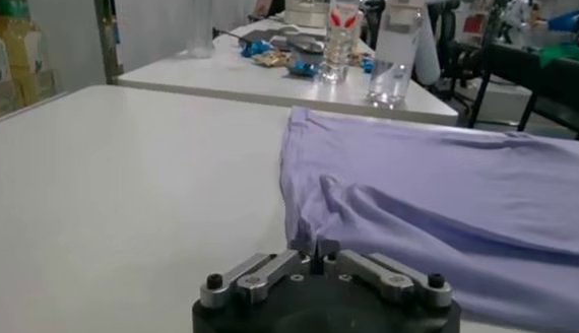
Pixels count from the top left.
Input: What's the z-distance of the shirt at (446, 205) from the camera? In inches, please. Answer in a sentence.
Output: From the lens, the shirt at (446, 205) is about 11.6 in away.
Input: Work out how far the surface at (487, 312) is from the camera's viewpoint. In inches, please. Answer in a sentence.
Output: Measured from the camera, the surface at (487, 312) is 9.1 in away.
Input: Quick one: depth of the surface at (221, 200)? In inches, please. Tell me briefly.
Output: The camera depth at the surface at (221, 200) is 10.8 in.
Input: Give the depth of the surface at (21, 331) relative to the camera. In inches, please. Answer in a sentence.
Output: The photo places the surface at (21, 331) at a depth of 6.4 in.
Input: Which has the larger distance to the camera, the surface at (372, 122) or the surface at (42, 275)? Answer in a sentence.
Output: Of the surface at (372, 122) and the surface at (42, 275), the camera is farther from the surface at (372, 122).
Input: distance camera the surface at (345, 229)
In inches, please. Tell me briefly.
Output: The camera depth at the surface at (345, 229) is 10.4 in.
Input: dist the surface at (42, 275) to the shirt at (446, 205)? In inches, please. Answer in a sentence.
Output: Going straight from the surface at (42, 275) to the shirt at (446, 205) covers 11.8 in.
